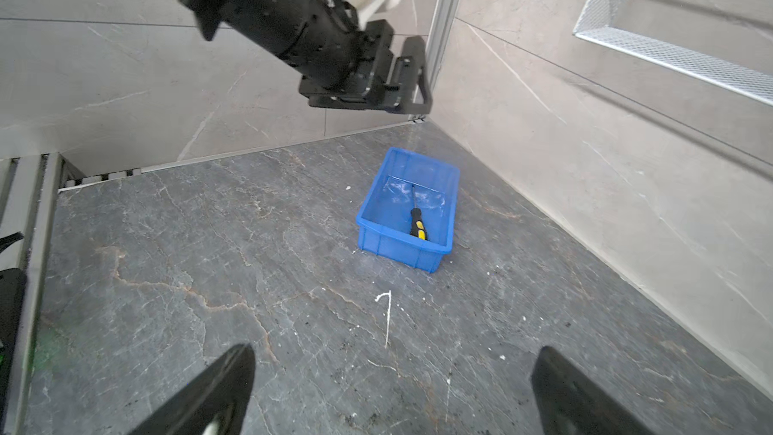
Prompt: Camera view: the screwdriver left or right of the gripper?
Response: Right!

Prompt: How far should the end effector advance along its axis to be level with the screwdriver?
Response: About 33.6 centimetres, forward only.

